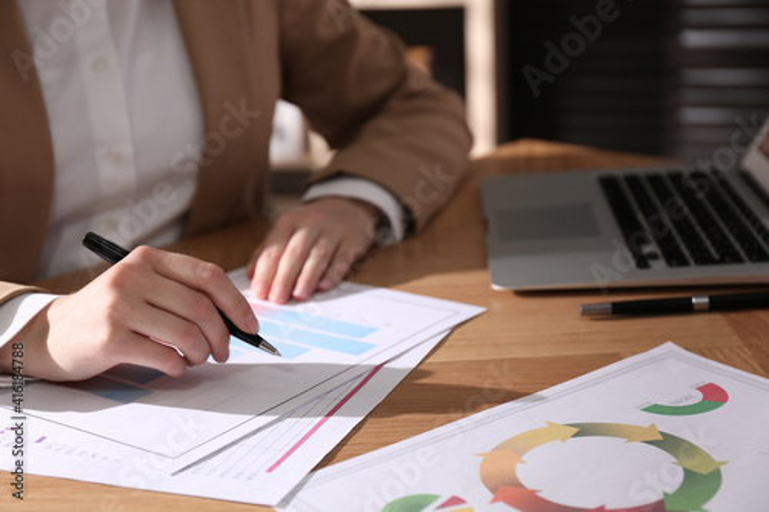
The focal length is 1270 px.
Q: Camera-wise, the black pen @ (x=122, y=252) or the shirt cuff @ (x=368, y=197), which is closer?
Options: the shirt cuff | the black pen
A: the black pen
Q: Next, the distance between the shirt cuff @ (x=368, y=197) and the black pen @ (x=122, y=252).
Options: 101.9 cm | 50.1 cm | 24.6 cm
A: 24.6 cm
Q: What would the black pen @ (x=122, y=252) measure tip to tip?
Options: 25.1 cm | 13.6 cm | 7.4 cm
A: 13.6 cm
